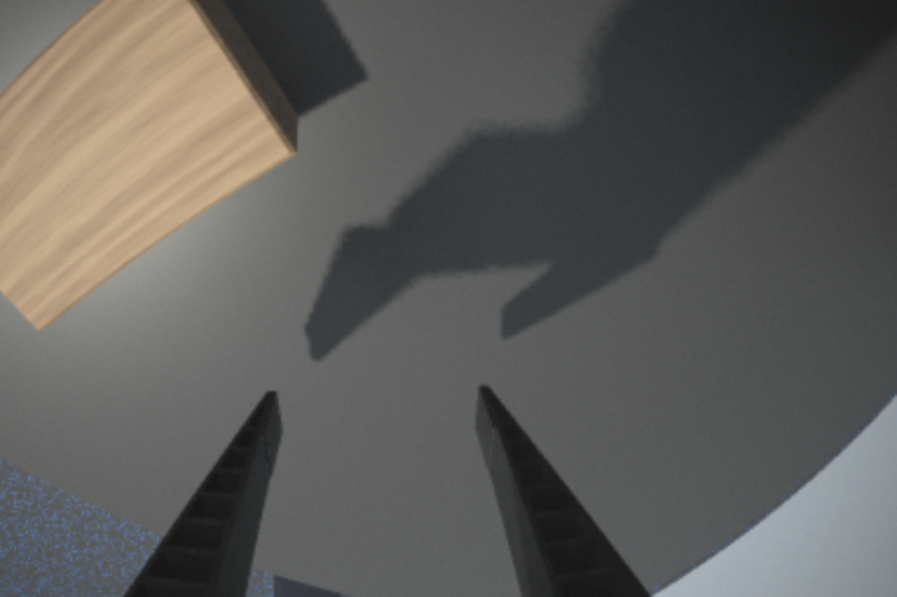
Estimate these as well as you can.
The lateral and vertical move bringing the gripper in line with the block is 0.061 meters left and 0.095 meters up.
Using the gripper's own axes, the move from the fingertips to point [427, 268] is 0.018 meters right, 0.041 meters up and 0.028 meters forward.
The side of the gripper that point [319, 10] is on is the left.
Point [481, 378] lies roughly 0.063 meters from the fingertips.
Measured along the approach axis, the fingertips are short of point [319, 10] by 0.007 meters.
